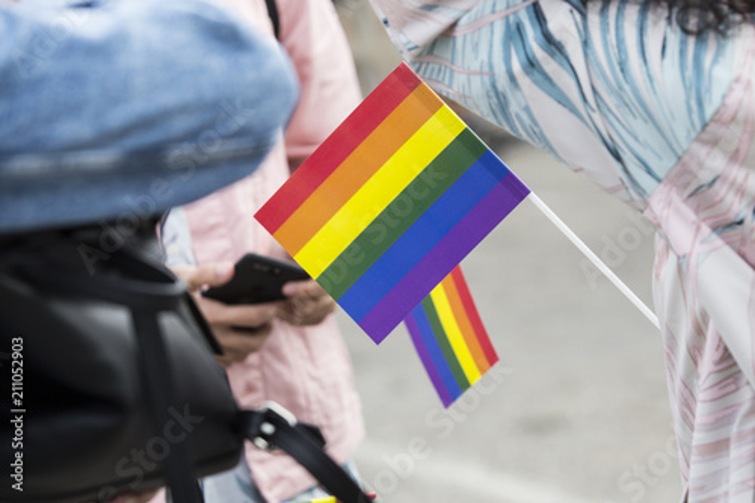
Query: How long do you think the smartphone at pixel 257,281 is?
Result: It's 0.4 ft long.
Query: What's the minimum gripper opening that fits around the small rainbow flag at pixel 391,203?
Result: The small rainbow flag at pixel 391,203: about 0.7 ft.
Query: Depth reading at the smartphone at pixel 257,281?
Result: Maybe 6.7 ft.
Query: Tell me the width of the smartphone at pixel 257,281 in the real world.
Result: It measures about 0.2 ft.
Query: Say the depth of the small rainbow flag at pixel 391,203.
Result: The camera is 5.9 ft from the small rainbow flag at pixel 391,203.
